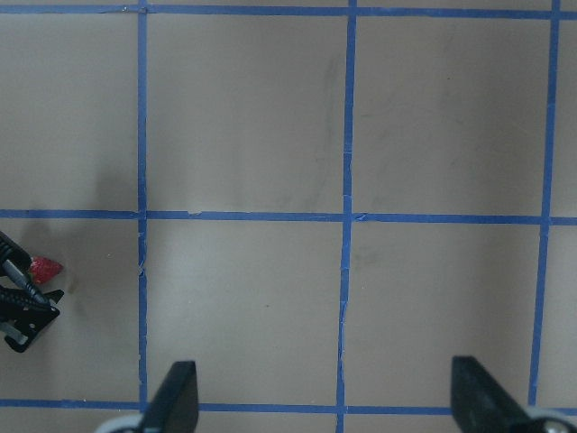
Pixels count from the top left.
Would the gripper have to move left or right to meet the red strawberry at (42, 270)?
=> Left
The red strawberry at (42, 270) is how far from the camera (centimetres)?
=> About 47.7 cm
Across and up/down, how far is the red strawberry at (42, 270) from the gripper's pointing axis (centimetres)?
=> Left by 29.7 cm, down by 3.4 cm
